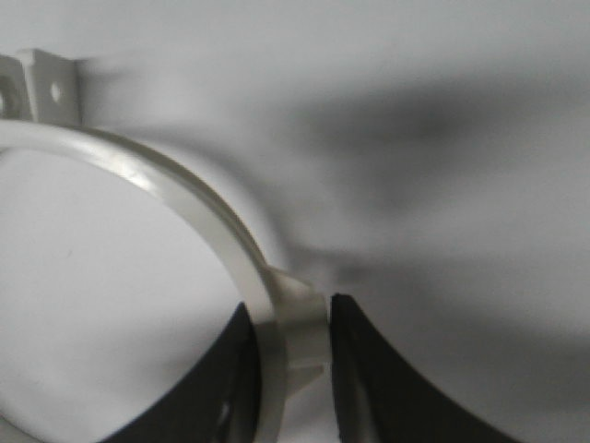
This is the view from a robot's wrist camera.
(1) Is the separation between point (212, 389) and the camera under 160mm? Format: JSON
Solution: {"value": true}
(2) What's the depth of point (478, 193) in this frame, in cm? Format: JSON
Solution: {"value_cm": 13.4}
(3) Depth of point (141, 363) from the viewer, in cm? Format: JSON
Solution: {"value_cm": 14.8}
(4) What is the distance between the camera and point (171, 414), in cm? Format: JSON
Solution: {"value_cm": 6.8}
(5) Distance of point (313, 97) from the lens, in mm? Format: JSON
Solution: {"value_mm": 135}
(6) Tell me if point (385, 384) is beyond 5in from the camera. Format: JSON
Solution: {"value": false}
